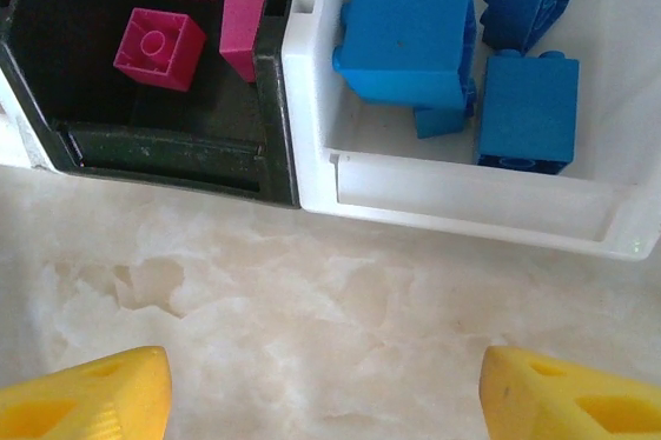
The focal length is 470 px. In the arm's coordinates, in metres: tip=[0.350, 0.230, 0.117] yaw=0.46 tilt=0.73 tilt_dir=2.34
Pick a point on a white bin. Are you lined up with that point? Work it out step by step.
White bin: at (476, 204)
Going straight down, the gripper lands at: (391, 338)
Gap right in the picture ≈ 0.036 m
Gap up in the picture ≈ 0.047 m
Picture right, in the arm's axes = (cos(yaw), sin(yaw)) = (cos(0.46), sin(0.46)) = (0.896, 0.444)
Picture up, in the arm's axes = (-sin(yaw), cos(yaw)) = (-0.444, 0.896)
Move = gap right × picture right + gap up × picture up = 0.036 × (0.896, 0.444) + 0.047 × (-0.444, 0.896) = (0.011, 0.058) m
Goal = tip + move = (0.350, 0.230) + (0.011, 0.058) = (0.361, 0.288) m
Distance to move = √(0.011² + 0.058²) = 0.059 m
Lined up (within 0.02 m)? 0.059 ≥ 0.02, so no
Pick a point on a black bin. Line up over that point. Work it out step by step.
Black bin: at (50, 91)
Going straight down, the gripper lands at: (391, 338)
Gap right in the picture ≈ -0.132 m
Gap up in the picture ≈ 0.101 m
Picture right, in the arm's axes = (cos(yaw), sin(yaw)) = (cos(0.46), sin(0.46)) = (0.896, 0.444)
Picture up, in the arm's axes = (-sin(yaw), cos(yaw)) = (-0.444, 0.896)
Move = gap right × picture right + gap up × picture up = -0.132 × (0.896, 0.444) + 0.101 × (-0.444, 0.896) = (-0.163, 0.032) m
Goal = tip + move = (0.350, 0.230) + (-0.163, 0.032) = (0.187, 0.262) m
Distance to move = √((-0.163)² + 0.032²) = 0.166 m
Lined up before the move (within 0.02 m)? 0.166 ≥ 0.02, so no
